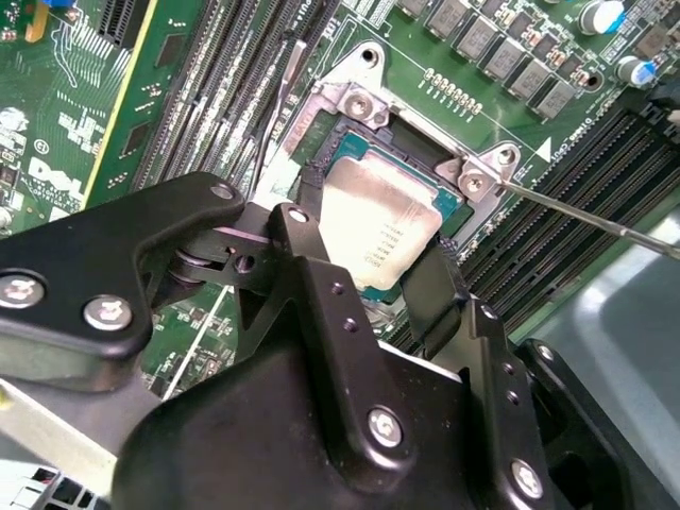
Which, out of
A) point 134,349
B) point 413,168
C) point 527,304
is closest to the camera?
point 134,349

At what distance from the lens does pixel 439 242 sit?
0.474 ft

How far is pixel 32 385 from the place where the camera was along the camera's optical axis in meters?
0.06

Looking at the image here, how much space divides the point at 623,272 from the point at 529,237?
0.131ft

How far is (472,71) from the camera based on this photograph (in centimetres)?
12.9

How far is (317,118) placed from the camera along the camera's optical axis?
138 mm

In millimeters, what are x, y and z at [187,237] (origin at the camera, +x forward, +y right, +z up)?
(93, -33, 3)

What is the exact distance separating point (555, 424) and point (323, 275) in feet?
0.22

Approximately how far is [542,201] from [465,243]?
4.1cm

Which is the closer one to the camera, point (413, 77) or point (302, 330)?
point (302, 330)

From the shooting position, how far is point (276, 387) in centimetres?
6.7

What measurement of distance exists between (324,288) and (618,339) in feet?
0.41

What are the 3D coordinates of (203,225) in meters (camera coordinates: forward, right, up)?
(0.095, -0.030, 0.006)

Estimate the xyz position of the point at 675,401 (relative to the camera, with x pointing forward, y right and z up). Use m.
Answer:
(0.123, 0.100, -0.044)

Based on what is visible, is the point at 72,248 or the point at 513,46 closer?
the point at 72,248

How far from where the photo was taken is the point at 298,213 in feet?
0.37

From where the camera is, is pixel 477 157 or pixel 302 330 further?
pixel 477 157

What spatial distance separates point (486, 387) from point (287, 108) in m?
0.10

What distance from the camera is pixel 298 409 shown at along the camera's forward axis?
0.07 metres

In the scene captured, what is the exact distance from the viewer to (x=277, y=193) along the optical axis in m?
0.15

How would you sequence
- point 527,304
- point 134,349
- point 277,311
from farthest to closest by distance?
point 527,304
point 277,311
point 134,349

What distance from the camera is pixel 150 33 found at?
0.10m

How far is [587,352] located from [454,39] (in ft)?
0.39
